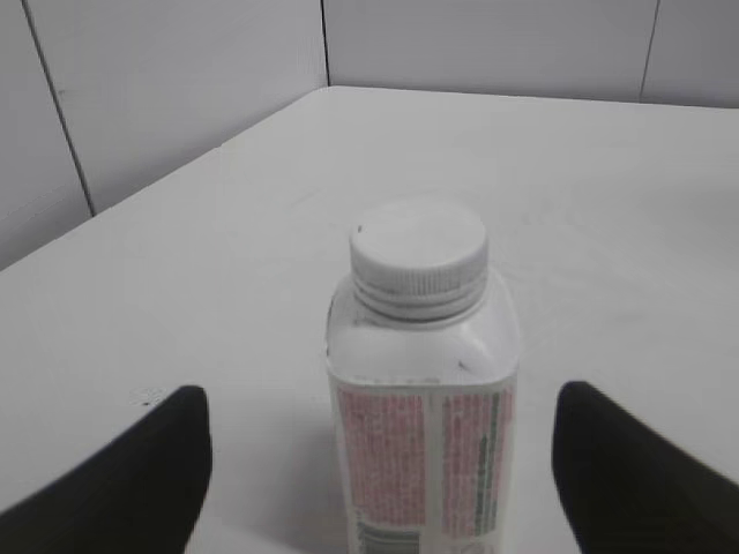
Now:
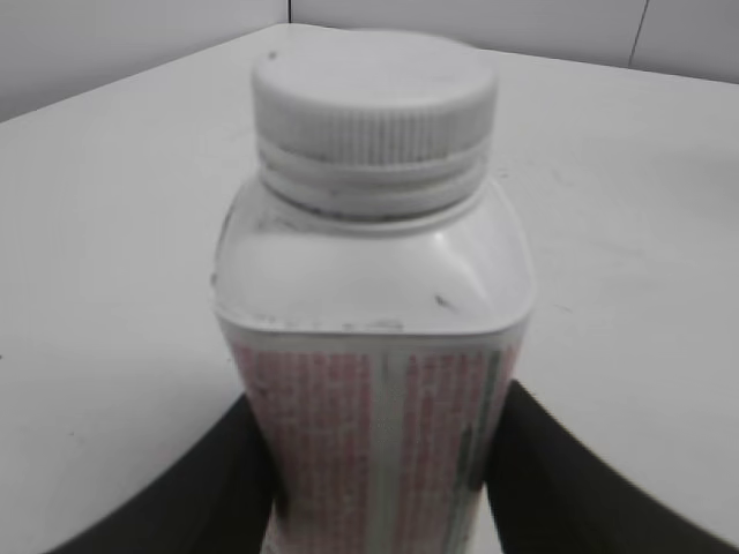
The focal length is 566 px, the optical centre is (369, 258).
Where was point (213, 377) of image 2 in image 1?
[300, 405]
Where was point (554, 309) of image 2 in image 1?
[555, 339]
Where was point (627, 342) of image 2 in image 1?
[611, 362]
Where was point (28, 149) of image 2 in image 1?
[134, 228]
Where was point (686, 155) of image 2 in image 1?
[681, 189]
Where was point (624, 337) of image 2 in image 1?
[608, 359]
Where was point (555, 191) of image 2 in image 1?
[562, 233]
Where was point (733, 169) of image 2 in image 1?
[722, 200]
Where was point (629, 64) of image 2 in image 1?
[640, 95]
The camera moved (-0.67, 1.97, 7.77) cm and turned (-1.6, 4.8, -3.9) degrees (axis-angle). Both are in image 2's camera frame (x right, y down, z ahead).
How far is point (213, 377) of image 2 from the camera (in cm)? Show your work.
In image 1: (300, 405)
Lens distortion: small
Without the rotation = (300, 405) rotated by (1.6, -4.8, 3.9) degrees = (242, 384)
Shift in x = 242 - 213 = 29 px
Pixels from centre = 242 - 369 = -127 px
Depth = (focal length * move right - pixels from centre * move ahead) / shift = (566 * (-0.67) - (-127) * 7.77) / 29 = (-379.22 - (-986.79)) / 29 = 607.57 / 29 = 21.0 cm
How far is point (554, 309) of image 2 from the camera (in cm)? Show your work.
In image 1: (555, 339)
Lens distortion: small
Without the rotation = (555, 339) rotated by (1.6, -4.8, 3.9) degrees = (498, 332)
Shift in x = 498 - 554 = -56 px
Pixels from centre = 498 - 369 = 129 px
Depth = (focal length * move right - pixels from centre * move ahead) / shift = (566 * (-0.67) - 129 * 7.77) / (-56) = (-379.22 - 1002.33) / (-56) = -1381.55 / (-56) = 24.7 cm
